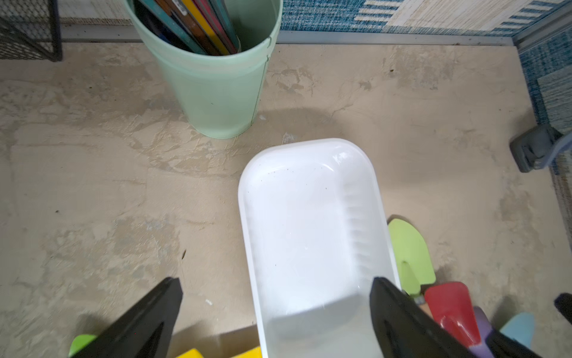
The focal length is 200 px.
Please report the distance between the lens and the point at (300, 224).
27.4 centimeters.
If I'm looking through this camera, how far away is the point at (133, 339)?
6.2 centimeters.
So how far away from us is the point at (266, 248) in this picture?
26.1 centimeters.
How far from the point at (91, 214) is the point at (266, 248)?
20.4 centimeters.
